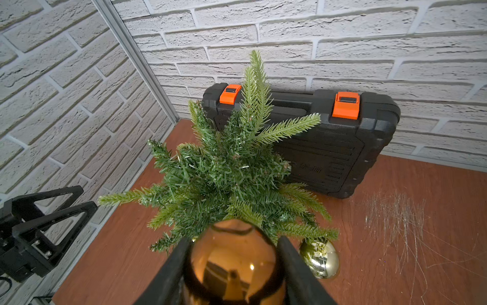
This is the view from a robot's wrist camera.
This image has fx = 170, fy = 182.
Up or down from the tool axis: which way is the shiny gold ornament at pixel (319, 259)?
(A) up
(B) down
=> (B) down
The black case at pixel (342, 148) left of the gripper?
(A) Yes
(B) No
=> (B) No
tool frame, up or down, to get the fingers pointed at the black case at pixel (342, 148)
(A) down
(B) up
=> (A) down
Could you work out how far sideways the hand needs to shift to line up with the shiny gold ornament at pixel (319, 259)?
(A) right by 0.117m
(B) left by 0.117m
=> (A) right by 0.117m
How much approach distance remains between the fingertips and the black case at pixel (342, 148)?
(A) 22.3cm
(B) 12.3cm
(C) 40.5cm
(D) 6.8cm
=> (A) 22.3cm
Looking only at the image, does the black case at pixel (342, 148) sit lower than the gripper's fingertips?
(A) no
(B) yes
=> (A) no
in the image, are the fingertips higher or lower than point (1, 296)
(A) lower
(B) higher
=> (B) higher
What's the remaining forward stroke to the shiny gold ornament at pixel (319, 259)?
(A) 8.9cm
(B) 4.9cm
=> (A) 8.9cm
